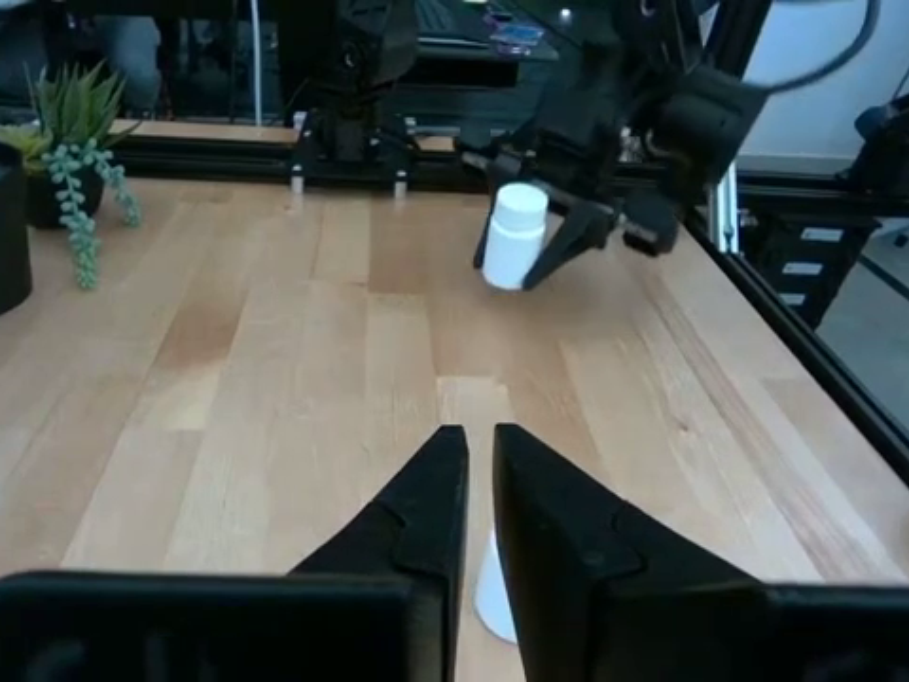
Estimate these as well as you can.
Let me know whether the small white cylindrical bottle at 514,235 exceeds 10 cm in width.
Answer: no
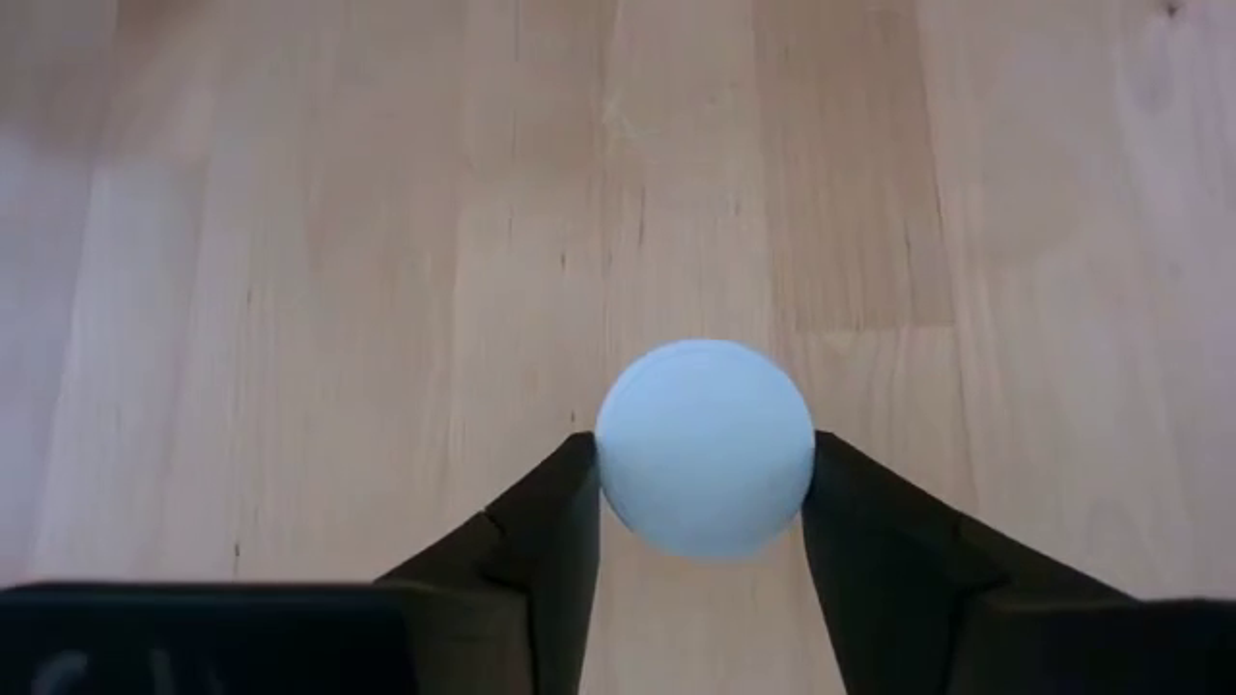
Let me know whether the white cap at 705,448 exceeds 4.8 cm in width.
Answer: no
